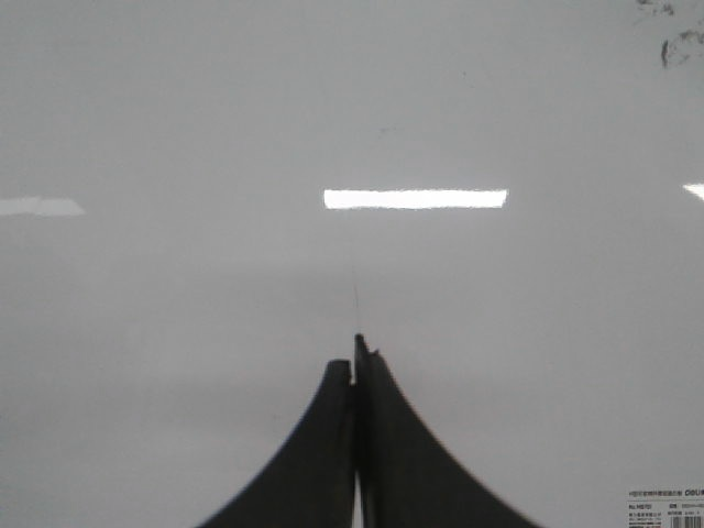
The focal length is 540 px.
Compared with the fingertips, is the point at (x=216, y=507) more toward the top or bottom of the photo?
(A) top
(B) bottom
B
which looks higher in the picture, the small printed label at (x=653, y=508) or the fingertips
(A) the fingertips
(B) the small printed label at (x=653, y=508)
A
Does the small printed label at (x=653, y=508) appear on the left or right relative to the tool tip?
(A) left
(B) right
B
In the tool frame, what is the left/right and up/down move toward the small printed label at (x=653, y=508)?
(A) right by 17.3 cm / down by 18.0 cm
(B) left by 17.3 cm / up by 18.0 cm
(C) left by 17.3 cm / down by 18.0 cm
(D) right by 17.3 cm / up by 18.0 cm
A
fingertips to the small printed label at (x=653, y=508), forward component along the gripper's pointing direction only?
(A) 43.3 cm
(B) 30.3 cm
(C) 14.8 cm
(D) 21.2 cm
C
